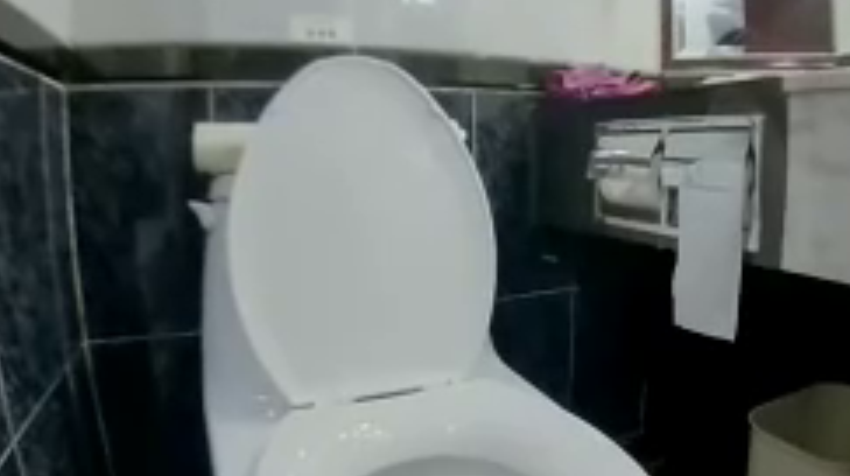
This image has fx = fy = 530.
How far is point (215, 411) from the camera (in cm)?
64.5
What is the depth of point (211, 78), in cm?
78.5
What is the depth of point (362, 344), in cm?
66.3
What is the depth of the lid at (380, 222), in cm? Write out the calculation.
True size ≈ 35.1 cm
Endpoints: (230, 248), (488, 205)
Size in pixels = √((488 − 230)² + (248 − 205)²) = 262 px
Depth = focal length × true size ÷ size in pixels = 530 × 35.1 ÷ 262 = 71.0 cm
